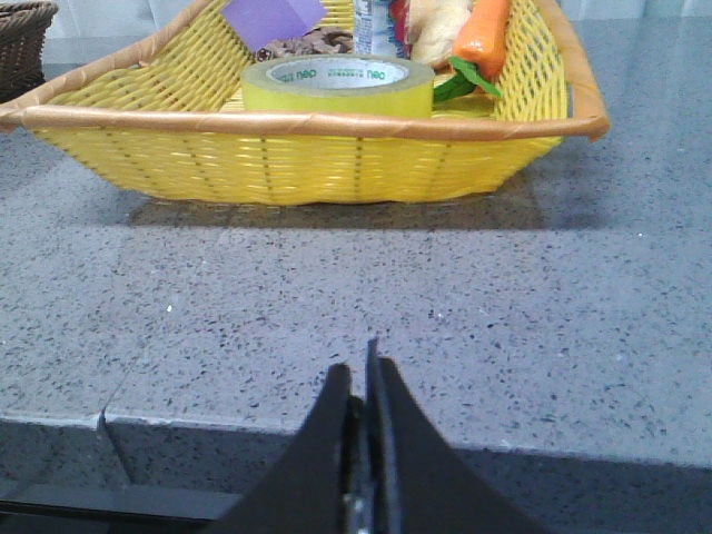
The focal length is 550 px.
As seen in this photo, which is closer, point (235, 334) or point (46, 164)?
point (235, 334)

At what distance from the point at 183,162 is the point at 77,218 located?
7.4cm

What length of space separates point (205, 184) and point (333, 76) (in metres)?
0.114

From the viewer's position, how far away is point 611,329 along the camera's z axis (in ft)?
0.694

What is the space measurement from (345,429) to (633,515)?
139mm

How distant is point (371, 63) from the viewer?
0.348 m

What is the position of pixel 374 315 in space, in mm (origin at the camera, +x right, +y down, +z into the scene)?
(9, 25, 227)

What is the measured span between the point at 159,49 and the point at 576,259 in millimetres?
331

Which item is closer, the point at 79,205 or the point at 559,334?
the point at 559,334

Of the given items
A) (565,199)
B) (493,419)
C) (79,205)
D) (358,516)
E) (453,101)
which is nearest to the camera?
(358,516)

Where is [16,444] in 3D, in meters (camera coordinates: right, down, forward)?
(-0.121, 0.069, 0.199)

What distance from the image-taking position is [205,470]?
0.196 m

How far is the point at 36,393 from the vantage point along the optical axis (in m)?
0.202

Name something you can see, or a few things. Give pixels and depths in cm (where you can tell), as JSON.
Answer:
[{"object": "tape", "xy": [338, 85]}, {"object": "yellow basket", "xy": [300, 162], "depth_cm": 27.6}]

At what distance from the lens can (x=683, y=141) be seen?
353mm

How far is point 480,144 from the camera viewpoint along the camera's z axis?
0.266 m

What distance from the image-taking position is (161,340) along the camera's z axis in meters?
0.222

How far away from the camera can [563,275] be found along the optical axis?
0.795 ft
